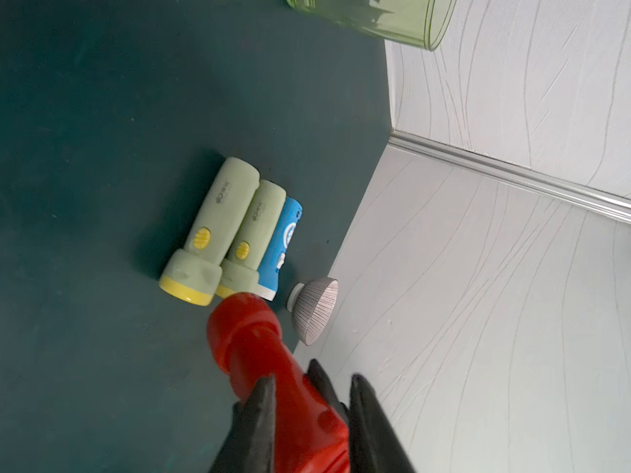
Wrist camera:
Should the end effector go left or right so it's aligned with the red flashlight @ (243, 331)?
left

